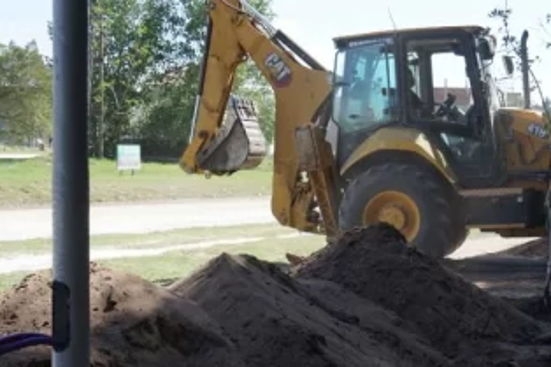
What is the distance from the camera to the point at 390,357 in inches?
310

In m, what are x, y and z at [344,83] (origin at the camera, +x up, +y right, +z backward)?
(1.51, 1.05, -15.51)

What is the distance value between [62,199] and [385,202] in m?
12.3

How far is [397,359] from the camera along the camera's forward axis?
26.0 feet

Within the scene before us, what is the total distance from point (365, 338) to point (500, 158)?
8.02m

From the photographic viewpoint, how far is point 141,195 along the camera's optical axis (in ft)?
120

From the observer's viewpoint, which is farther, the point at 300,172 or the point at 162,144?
the point at 162,144

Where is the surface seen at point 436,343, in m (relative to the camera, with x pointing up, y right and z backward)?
(-1.39, 1.40, -8.93)

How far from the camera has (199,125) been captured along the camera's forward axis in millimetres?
15778

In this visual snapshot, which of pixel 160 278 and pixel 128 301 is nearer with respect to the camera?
pixel 128 301

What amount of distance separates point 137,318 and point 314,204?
9352 mm

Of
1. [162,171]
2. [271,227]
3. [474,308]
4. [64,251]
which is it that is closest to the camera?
[64,251]

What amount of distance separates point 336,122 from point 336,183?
3.12ft

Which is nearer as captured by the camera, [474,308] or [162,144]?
[474,308]

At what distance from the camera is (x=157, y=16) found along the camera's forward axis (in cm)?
5433

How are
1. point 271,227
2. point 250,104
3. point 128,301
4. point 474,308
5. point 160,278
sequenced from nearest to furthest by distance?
point 128,301 → point 474,308 → point 160,278 → point 250,104 → point 271,227

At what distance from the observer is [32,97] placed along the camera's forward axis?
162ft

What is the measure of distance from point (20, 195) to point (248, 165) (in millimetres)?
18917

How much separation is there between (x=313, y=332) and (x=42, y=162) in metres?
37.9

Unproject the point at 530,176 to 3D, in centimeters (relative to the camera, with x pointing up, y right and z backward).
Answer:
(11, 384, -1537)

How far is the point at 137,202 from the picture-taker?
34.5m

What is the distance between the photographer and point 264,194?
43.5 meters

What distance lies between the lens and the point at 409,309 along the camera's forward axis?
30.3 ft
